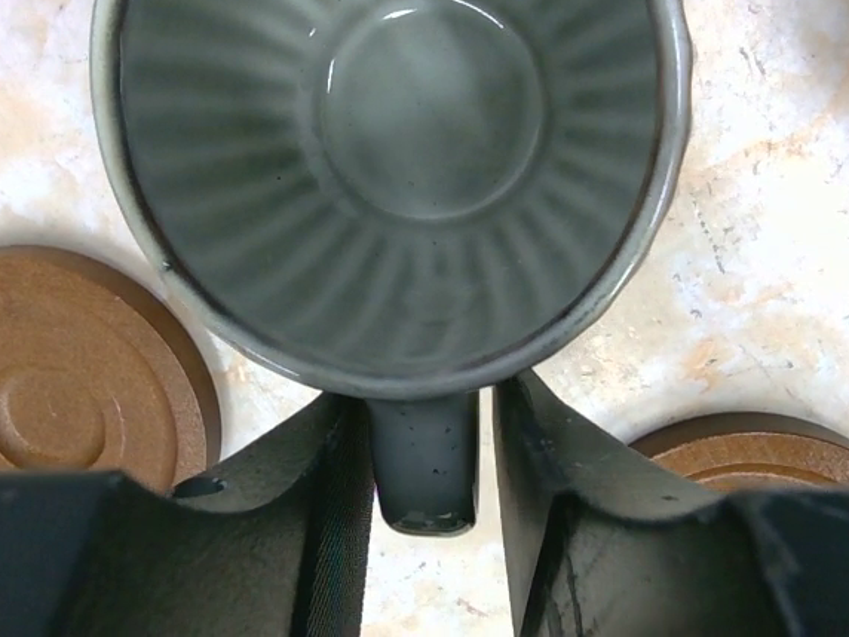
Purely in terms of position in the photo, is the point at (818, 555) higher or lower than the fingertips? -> The point at (818, 555) is lower in the photo.
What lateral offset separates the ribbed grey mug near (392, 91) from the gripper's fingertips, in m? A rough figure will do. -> Relative to the jaws, the side-to-side position of the ribbed grey mug near (392, 91) is 0.01m to the left.
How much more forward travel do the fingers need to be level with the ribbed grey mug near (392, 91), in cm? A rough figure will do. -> Projected onto the approach axis, the distance from the fingertips to the ribbed grey mug near (392, 91) comes to 5cm.
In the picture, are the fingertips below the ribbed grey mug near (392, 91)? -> Yes.
